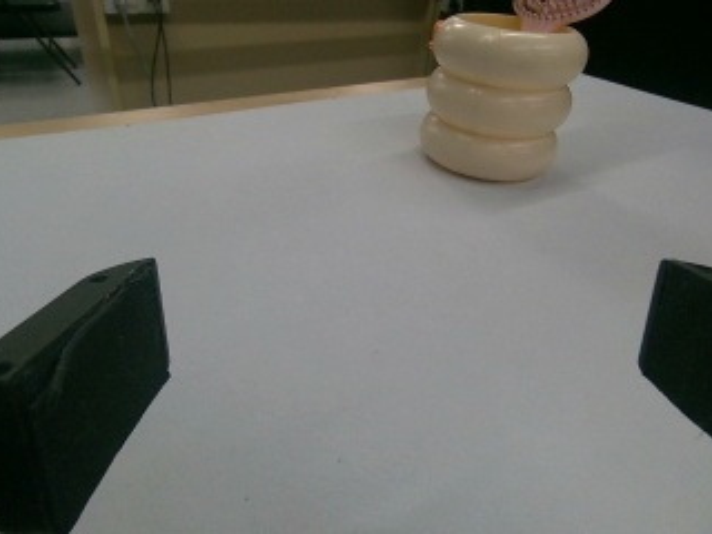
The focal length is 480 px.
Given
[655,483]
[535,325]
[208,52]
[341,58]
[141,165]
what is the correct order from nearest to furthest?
[655,483], [535,325], [141,165], [208,52], [341,58]

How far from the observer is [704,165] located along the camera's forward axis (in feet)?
1.376

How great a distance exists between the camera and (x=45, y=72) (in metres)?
2.908

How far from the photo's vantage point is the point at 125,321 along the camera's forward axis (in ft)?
0.257

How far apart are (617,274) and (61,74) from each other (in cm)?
346.2

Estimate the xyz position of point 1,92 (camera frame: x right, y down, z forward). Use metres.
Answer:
(-1.928, -0.949, 2.585)

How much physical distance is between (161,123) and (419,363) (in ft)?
1.058

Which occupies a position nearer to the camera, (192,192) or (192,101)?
(192,192)

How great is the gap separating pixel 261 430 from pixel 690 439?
0.525 feet

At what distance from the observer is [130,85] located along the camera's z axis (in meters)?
1.432

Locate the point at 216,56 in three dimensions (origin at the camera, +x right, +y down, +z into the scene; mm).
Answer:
(-429, -649, 1482)

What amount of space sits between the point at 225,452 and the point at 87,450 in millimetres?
102

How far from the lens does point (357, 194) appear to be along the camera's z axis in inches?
12.78

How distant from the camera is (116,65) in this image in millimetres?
1391

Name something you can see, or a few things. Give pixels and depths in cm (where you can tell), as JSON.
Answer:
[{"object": "hairbrush", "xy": [559, 10]}, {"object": "holder", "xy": [503, 99], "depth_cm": 31.7}]

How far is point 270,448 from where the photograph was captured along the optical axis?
0.542 feet

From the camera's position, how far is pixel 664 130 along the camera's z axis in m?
0.489

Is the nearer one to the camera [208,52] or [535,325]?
[535,325]
